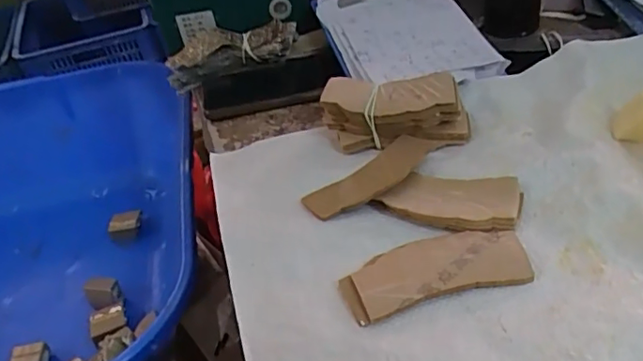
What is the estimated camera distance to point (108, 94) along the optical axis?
0.879 m

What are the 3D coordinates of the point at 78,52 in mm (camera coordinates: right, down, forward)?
(-725, -386, 1791)

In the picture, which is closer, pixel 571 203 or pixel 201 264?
pixel 571 203

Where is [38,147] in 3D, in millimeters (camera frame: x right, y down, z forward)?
(-429, -50, 916)

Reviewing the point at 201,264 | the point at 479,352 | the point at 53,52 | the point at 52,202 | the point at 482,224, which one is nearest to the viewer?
the point at 479,352

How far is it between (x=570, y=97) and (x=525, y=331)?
0.814ft

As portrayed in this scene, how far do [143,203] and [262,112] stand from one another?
447 mm

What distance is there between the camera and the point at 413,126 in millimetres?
458

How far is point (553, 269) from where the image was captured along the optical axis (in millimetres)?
343

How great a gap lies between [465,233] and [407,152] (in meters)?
0.100

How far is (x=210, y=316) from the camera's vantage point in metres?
1.352

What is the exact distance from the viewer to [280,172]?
0.468 meters

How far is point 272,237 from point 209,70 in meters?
0.281

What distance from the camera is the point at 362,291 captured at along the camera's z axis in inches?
13.45

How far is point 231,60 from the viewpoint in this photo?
0.627 metres

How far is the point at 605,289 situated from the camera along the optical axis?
0.319m

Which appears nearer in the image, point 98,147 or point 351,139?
point 351,139

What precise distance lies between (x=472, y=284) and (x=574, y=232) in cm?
8.5

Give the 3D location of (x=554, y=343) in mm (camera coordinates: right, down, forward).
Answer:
(132, 93, 295)

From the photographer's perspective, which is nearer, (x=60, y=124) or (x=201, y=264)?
(x=60, y=124)

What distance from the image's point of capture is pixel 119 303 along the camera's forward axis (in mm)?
711

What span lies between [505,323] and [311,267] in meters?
0.134

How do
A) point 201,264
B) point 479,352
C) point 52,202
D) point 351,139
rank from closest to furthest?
point 479,352
point 351,139
point 52,202
point 201,264
